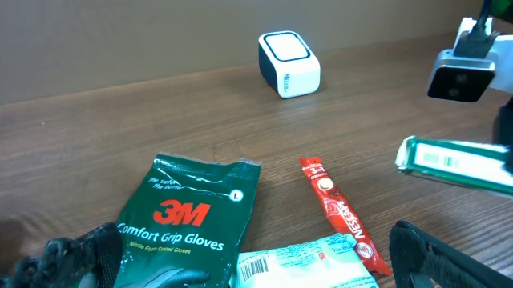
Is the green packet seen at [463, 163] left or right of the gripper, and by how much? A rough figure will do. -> Right: 14 centimetres
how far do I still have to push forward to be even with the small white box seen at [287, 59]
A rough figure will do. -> 42 centimetres
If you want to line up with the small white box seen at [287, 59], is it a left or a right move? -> Right
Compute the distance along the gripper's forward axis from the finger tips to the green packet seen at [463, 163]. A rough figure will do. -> 8 centimetres
